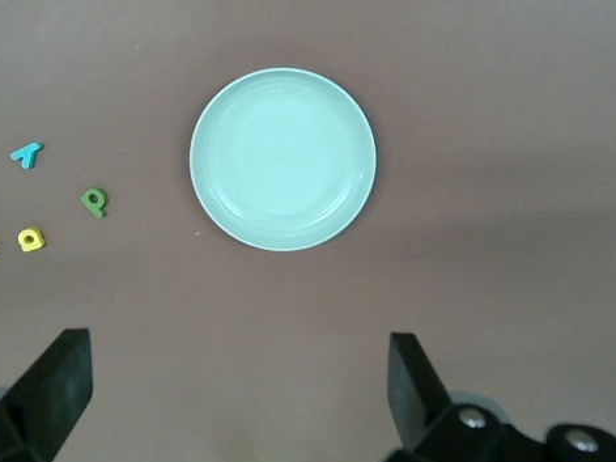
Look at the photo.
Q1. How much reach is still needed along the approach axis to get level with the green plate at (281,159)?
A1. roughly 39.9 centimetres

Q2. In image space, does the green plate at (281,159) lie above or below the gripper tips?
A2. above

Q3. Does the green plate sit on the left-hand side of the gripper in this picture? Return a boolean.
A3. false

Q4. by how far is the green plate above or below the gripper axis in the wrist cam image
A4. up: 1.4 centimetres

